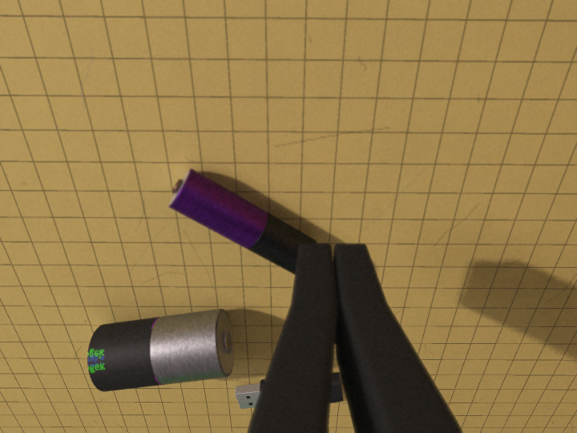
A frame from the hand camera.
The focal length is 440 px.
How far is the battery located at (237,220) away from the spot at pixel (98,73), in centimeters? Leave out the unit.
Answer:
5.9
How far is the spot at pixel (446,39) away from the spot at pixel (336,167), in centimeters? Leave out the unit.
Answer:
4.9
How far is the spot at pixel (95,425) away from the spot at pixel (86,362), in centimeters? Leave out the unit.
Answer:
5.0
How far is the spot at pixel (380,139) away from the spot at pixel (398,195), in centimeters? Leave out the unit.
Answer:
2.2
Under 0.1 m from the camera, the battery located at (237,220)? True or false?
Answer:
false
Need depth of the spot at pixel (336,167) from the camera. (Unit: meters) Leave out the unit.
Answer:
0.143
